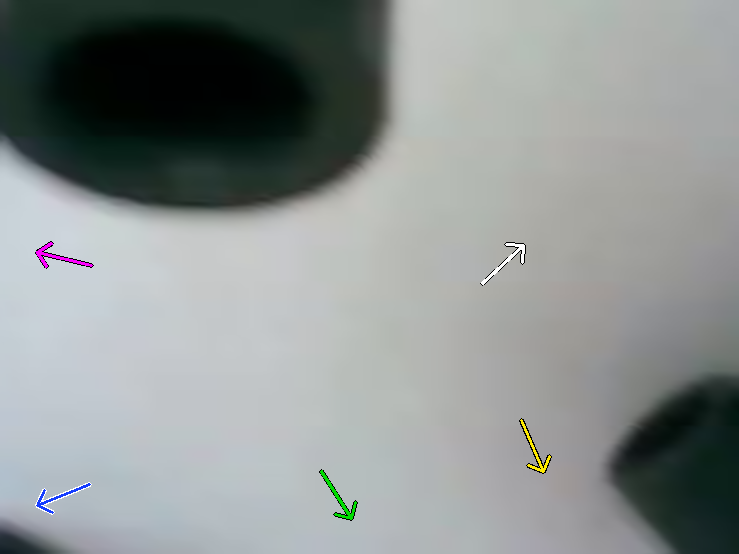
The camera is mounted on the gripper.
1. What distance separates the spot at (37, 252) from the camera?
Depth: 0.269 m.
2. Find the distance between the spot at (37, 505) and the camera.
The camera is 0.259 m from the spot at (37, 505).
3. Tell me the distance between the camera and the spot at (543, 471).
It's roughly 0.254 m from the lens.
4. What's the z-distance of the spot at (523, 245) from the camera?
Somewhere near 0.262 m.
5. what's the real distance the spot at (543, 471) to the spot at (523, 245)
I get 0.056 m.
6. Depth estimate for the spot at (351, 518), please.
Depth: 0.254 m.
